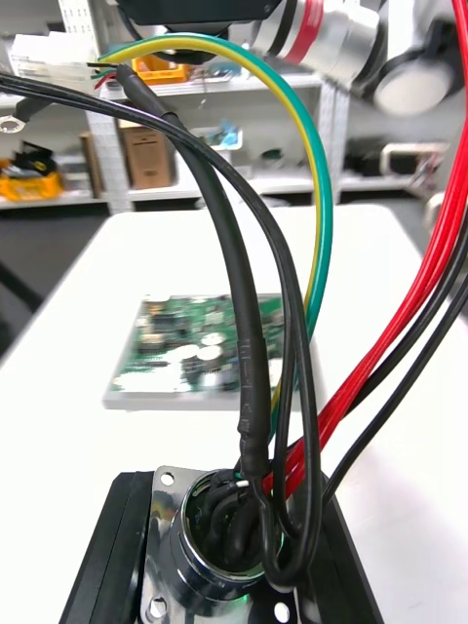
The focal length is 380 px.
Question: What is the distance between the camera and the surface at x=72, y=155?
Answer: I'd say 2.559 m.

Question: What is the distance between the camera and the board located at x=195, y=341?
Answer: I'd say 0.393 m.

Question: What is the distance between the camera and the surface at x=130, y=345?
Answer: I'd say 0.395 m.

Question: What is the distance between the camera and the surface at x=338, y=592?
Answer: I'd say 0.079 m.

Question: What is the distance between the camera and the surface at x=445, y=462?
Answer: I'd say 0.431 m.

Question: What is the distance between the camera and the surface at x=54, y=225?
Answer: I'd say 2.572 m.

